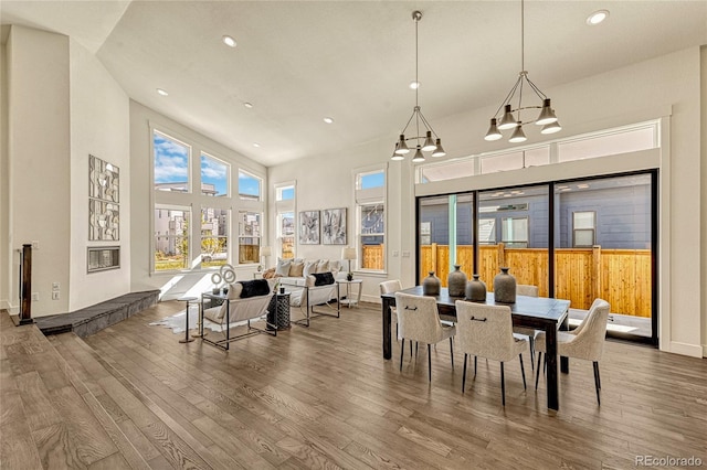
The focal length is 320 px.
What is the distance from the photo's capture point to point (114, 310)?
5.28 meters

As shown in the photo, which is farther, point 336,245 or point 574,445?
point 336,245

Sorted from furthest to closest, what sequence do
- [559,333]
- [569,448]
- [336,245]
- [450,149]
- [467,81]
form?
[336,245] → [450,149] → [467,81] → [559,333] → [569,448]

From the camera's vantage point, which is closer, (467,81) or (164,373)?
(164,373)

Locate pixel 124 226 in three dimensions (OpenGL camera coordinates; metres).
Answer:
(-4.76, 0.17, -6.57)

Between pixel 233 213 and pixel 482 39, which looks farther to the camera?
pixel 233 213

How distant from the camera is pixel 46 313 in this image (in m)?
4.74

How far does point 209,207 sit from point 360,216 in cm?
406

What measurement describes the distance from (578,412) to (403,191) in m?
4.77

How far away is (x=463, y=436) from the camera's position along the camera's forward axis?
2270mm

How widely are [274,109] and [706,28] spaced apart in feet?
20.3

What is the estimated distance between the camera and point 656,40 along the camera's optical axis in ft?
12.2

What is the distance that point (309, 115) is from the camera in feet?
20.9

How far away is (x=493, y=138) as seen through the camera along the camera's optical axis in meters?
2.97

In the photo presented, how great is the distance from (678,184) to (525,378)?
3180mm

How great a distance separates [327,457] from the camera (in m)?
2.05

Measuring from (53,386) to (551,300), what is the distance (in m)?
4.61

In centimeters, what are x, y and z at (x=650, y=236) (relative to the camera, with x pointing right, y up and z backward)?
(398, -2, -424)

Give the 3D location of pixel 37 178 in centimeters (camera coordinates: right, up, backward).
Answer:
(-470, 85, -470)

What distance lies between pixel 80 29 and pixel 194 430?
5998 mm

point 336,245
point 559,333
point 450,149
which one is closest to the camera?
point 559,333

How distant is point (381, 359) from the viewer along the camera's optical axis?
3779 mm

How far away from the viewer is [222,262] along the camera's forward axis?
342 inches
